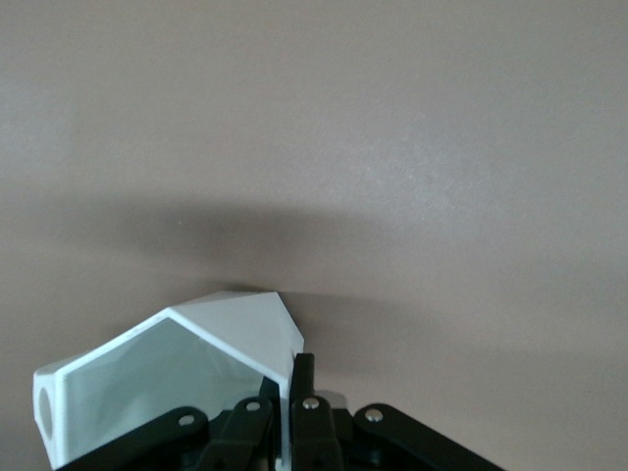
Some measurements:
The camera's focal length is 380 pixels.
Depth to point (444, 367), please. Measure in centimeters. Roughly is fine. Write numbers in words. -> twenty-two centimetres
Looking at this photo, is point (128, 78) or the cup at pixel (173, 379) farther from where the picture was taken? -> point (128, 78)
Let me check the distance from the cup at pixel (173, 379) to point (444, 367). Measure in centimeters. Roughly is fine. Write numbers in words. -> fifteen centimetres
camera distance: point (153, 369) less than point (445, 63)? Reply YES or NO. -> YES
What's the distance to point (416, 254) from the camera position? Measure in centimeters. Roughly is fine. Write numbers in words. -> twenty-one centimetres
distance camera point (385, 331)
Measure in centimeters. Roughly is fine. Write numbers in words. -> twenty-two centimetres
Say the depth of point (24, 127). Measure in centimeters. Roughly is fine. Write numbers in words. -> twenty-one centimetres
